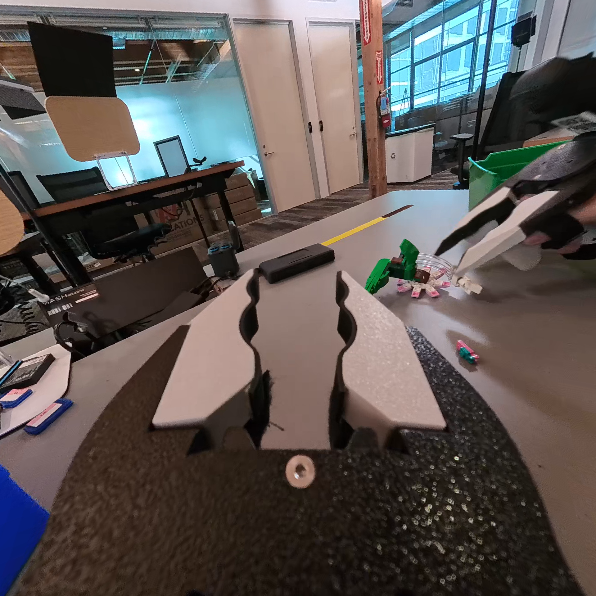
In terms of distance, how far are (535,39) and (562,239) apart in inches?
297.66

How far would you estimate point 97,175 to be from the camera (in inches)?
82.46

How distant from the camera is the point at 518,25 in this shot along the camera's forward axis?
12.189 ft

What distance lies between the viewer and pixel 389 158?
13.904 feet

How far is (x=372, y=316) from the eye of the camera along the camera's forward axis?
0.322ft

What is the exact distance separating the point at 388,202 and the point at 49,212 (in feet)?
4.83

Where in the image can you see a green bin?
(503, 171)

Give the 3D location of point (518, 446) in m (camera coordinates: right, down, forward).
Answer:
(0.137, 0.092, 0.155)

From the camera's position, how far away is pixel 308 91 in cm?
388.8

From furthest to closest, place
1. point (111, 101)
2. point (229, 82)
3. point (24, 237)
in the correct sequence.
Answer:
point (229, 82) → point (24, 237) → point (111, 101)

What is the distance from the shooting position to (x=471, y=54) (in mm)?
4106

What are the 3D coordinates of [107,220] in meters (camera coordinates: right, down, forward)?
(-1.020, -0.414, 1.342)

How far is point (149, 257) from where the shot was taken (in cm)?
208.2

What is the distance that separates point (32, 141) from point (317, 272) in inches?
146.98

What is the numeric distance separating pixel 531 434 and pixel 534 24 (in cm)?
630.0

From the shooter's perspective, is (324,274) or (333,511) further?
(324,274)

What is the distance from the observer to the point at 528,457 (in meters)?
0.15

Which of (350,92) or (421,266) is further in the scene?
(350,92)
